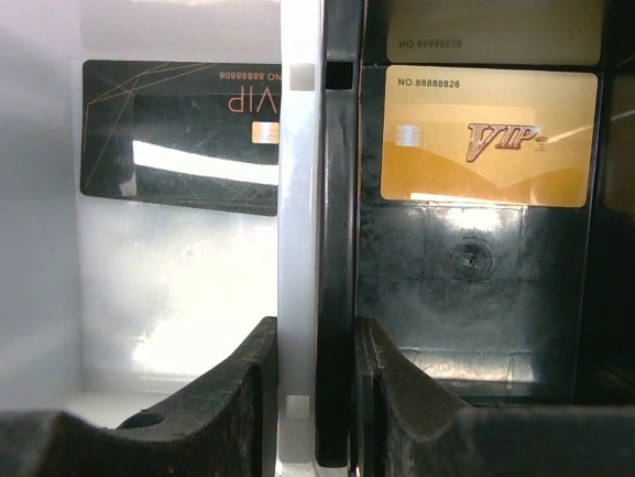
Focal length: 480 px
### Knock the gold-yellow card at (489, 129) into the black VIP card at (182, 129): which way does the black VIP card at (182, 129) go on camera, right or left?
Left.

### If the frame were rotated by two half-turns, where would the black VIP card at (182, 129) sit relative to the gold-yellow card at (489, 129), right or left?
Left.

